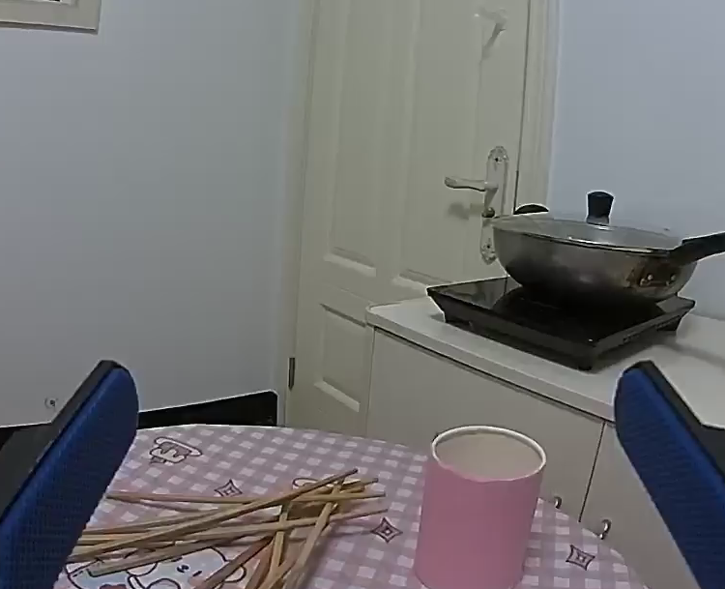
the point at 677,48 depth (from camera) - 35.3 in
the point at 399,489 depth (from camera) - 21.0 in
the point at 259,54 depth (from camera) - 69.2 in
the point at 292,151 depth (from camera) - 73.9 in
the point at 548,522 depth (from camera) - 19.0 in
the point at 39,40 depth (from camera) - 53.6 in
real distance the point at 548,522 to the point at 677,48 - 33.6 in
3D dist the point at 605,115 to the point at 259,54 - 45.3 in
